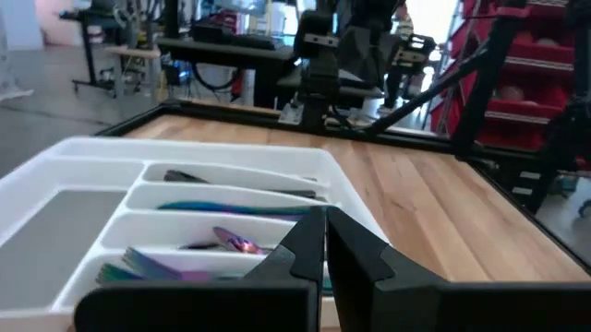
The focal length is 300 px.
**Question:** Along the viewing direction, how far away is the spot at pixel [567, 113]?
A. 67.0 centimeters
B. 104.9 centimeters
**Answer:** A.

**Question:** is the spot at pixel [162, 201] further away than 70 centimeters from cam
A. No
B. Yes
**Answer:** A.

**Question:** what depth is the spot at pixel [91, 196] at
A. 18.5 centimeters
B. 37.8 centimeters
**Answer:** B.

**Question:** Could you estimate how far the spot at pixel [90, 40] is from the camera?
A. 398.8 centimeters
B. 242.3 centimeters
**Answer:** A.

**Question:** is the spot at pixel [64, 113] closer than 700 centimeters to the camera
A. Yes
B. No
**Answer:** A.

